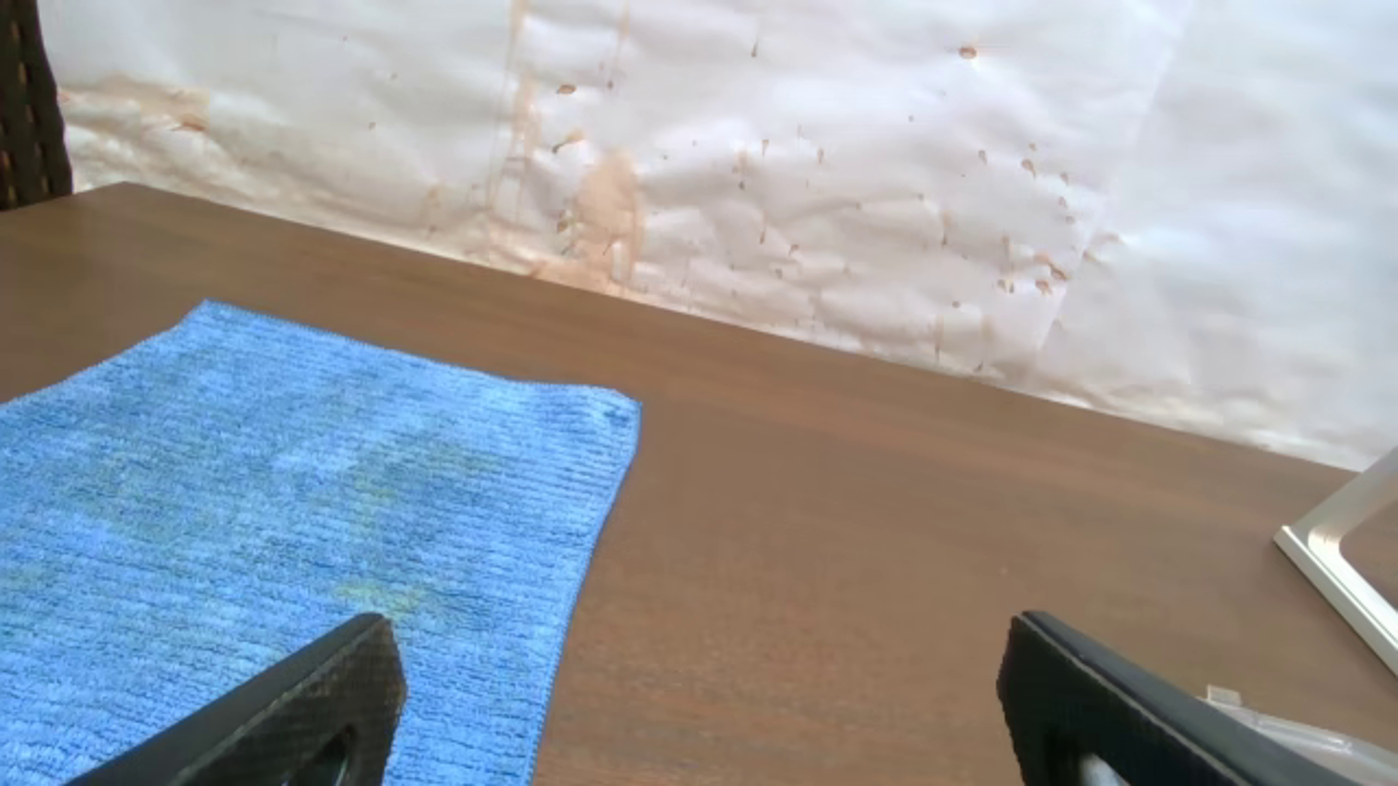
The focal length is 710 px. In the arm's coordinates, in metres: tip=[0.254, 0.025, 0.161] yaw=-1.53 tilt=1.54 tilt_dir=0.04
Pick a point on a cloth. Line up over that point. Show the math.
Cloth: pixel (261, 525)
Where the gripper would land: below the image
Gap right in the image ≈ -0.168 m
Gap up in the image ≈ 0.167 m
Image right, in the arm's axes = (cos(yaw), sin(yaw)) = (cos(-1.53), sin(-1.53)) = (0.041, -0.999)
Image up, in the arm's axes = (-sin(yaw), cos(yaw)) = (0.999, 0.041)
Move = gap right · image right + gap up · image up = -0.168 · (0.041, -0.999) + 0.167 · (0.999, 0.041) = (0.160, 0.175) m
New position = tip + move = (0.254, 0.025) + (0.160, 0.175) = (0.414, 0.200) m
Length of the move = √(0.160² + 0.175²) = 0.237 m
Already lined up (within 0.02 m)? 0.237 ≥ 0.02, so no
